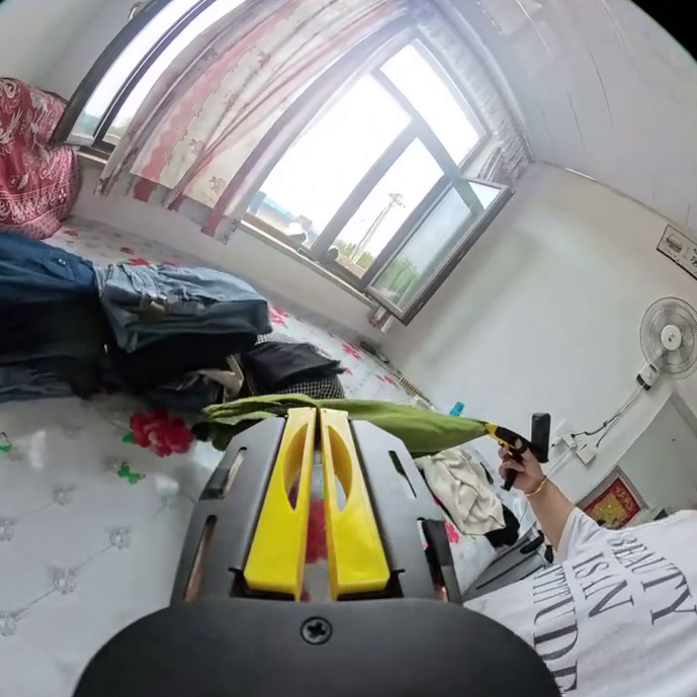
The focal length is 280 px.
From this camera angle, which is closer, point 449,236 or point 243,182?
point 243,182

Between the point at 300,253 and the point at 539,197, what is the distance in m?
2.275

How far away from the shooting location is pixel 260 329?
709 mm

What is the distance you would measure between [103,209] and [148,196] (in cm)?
29.7

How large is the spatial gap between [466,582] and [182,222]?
7.696ft

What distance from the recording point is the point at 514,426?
203.1 cm

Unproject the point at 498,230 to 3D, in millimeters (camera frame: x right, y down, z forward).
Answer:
(1401, -1165, 2438)

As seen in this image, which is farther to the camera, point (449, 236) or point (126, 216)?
point (449, 236)

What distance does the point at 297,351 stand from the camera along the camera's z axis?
3.073ft

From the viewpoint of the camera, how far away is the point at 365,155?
7.126ft

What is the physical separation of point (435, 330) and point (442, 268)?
1.955ft

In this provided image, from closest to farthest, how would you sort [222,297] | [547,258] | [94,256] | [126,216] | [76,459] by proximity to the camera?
[76,459] < [222,297] < [94,256] < [126,216] < [547,258]

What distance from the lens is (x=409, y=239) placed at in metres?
2.764

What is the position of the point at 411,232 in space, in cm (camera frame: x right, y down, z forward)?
(61.8, -115.9, 272.4)

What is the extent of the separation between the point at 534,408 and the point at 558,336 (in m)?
0.610

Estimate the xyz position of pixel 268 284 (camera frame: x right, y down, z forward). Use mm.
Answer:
(-575, -484, 2049)

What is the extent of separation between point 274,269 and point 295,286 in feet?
0.728

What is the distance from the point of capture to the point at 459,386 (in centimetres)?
241.9

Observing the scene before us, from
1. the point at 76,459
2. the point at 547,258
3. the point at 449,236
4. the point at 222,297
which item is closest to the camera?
the point at 76,459

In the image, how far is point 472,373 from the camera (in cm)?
237.1

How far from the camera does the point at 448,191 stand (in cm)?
256.8

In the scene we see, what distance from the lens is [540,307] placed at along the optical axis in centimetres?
210.1

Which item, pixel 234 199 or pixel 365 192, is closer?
pixel 234 199
